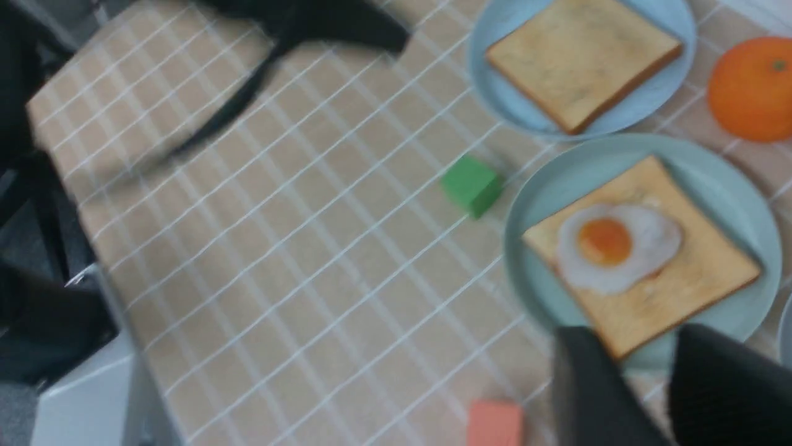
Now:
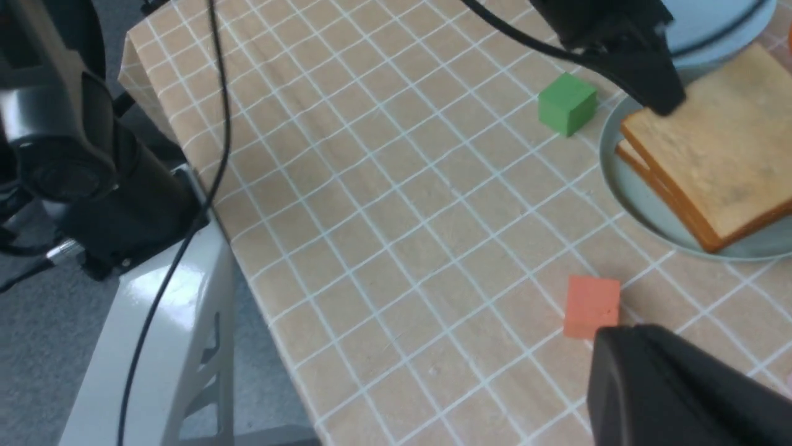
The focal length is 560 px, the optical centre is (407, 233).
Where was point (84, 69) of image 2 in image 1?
moved
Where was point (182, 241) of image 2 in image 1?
[94, 355]
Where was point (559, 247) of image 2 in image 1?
[468, 351]
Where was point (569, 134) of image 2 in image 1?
[477, 216]
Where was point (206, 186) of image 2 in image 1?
[118, 286]
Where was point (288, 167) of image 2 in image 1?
[195, 262]
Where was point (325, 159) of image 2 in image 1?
[233, 251]
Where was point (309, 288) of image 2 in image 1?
[222, 403]
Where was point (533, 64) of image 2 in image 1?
[440, 130]
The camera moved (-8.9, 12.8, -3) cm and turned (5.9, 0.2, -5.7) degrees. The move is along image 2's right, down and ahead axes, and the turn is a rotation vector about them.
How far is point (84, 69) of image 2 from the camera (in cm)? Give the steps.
Same point in image 1: it moved, so can't triangulate
Estimated depth ≈ 43.7 cm
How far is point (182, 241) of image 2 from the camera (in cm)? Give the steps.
Same point in image 1: (94, 355)
Lens distortion: small
Corrected for the turn = (94, 355) rotated by (-5.9, -0.2, 5.7) degrees = (70, 384)
Shift in y = 384 - 241 = 143 px
Pixels from centre = 384 - 233 = 151 px
Depth = (focal length × move down - pixels from centre × move ahead) / shift = (560 × 12.8 - 151 × (-3)) / 143 = (7168 - (-453)) / 143 = 7621 / 143 = 53.3 cm
